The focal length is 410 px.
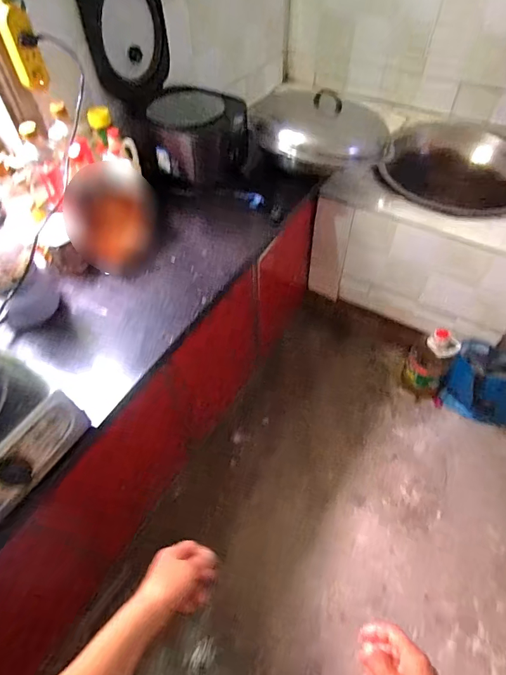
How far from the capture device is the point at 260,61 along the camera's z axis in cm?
159.4

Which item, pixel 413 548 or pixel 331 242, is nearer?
pixel 413 548

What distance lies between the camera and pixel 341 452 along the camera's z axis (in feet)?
4.737

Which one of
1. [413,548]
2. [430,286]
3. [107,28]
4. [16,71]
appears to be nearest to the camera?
[16,71]

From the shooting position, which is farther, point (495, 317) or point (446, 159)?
point (446, 159)

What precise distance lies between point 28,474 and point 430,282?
1253mm

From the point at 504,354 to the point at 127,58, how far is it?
1.399 m

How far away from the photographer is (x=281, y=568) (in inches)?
46.77

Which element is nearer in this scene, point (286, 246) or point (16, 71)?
point (16, 71)

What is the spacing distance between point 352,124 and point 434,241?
1.376 feet

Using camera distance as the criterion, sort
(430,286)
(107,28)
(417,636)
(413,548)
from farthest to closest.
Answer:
(430,286) → (413,548) → (417,636) → (107,28)

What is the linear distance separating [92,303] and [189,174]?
0.461 meters

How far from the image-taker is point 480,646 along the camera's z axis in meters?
1.083

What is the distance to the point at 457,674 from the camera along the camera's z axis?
41.36 inches

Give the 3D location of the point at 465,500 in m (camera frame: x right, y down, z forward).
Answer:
(0.720, 0.555, 1.358)

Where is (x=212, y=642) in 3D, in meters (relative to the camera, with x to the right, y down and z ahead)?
(-0.115, 0.850, 1.088)

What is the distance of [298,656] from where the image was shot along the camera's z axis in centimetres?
104.0

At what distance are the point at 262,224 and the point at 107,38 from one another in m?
0.560

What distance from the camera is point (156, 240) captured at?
1.088 metres

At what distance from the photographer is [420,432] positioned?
1.512m

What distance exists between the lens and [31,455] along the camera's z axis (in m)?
0.641

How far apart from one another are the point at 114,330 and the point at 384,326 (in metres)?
1.048

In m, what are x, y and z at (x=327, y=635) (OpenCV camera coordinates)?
(0.205, 0.820, 1.079)
